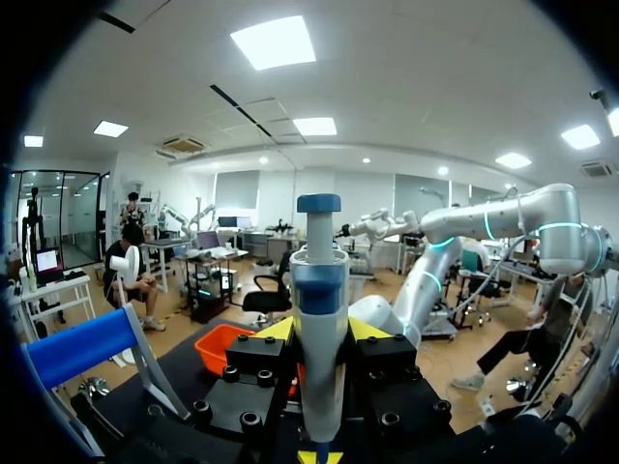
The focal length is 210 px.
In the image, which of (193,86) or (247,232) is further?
(247,232)

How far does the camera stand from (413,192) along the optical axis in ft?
15.826

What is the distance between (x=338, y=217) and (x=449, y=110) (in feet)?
11.957

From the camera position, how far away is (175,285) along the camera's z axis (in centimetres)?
275.4

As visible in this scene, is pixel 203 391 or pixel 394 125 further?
pixel 394 125

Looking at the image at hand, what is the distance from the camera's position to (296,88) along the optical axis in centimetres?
178.0

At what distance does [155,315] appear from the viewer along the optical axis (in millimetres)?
1749

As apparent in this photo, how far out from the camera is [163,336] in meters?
1.447

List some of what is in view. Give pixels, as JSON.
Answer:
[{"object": "pipette", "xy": [319, 320]}]

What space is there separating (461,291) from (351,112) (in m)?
2.630

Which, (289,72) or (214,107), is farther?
(214,107)

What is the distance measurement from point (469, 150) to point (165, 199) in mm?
6658

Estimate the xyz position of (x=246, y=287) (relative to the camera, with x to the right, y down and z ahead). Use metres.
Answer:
(-1.190, 0.741, 3.135)

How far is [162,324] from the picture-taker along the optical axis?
164.6 cm

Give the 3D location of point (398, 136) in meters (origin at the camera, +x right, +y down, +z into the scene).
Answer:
(1.289, -1.711, 2.847)

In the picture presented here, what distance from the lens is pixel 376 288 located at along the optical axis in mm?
3551

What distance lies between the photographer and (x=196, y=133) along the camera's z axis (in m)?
2.722

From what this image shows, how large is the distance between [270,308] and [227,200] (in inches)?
173.25
